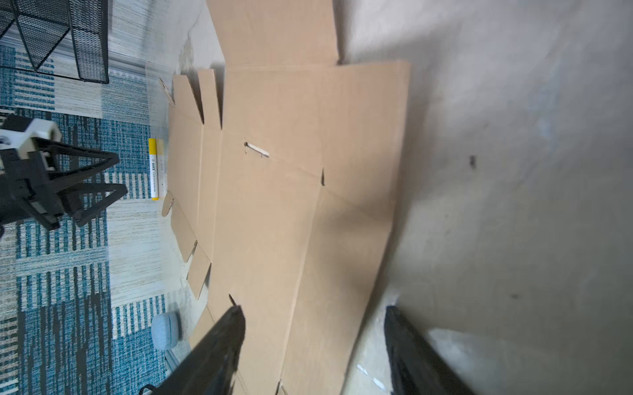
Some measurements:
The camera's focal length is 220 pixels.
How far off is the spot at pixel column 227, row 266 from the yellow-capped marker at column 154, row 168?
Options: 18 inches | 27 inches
18 inches
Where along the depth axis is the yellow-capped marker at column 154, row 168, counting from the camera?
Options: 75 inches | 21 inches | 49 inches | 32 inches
21 inches
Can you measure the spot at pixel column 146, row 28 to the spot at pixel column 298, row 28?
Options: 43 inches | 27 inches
27 inches
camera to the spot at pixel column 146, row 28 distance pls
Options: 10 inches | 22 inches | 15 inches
22 inches
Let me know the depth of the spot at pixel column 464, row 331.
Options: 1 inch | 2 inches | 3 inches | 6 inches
3 inches
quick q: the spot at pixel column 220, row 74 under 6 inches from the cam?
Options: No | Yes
No
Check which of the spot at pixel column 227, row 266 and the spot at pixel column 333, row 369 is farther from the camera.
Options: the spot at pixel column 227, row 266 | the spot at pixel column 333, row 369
the spot at pixel column 227, row 266
